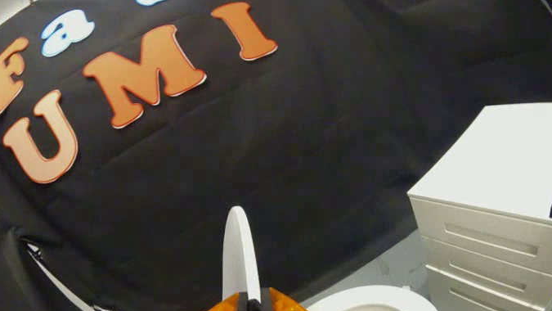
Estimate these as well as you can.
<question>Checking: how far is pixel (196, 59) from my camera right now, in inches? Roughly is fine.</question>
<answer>Maybe 37 in.</answer>
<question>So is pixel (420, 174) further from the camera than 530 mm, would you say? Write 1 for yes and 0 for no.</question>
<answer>1</answer>
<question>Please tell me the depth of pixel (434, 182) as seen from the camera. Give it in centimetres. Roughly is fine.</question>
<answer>52 cm from the camera.</answer>
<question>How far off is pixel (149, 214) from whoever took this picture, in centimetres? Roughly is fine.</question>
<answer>Close to 89 cm.</answer>
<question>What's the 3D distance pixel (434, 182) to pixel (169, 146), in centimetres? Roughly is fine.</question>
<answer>They're about 84 cm apart.</answer>
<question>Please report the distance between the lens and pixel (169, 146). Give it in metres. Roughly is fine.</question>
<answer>Maybe 0.91 m.</answer>
